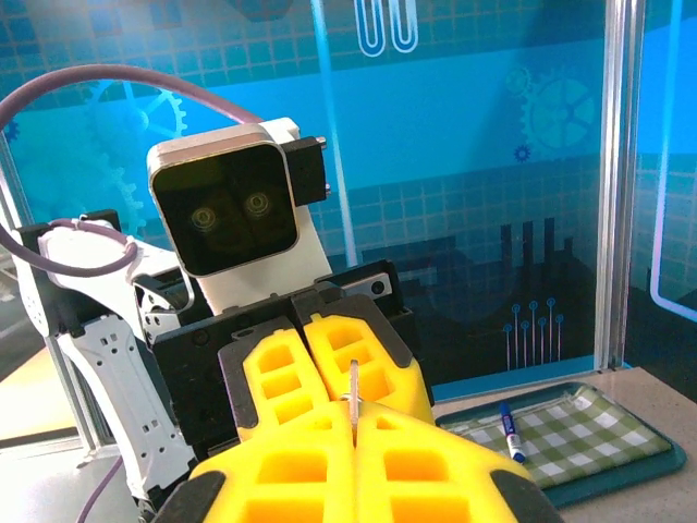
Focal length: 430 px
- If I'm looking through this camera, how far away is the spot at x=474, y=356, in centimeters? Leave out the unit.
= 85.7
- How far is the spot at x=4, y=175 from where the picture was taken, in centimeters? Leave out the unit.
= 64.6
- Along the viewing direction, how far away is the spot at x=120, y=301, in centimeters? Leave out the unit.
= 34.7
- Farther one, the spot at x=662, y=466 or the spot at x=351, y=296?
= spot at x=662, y=466
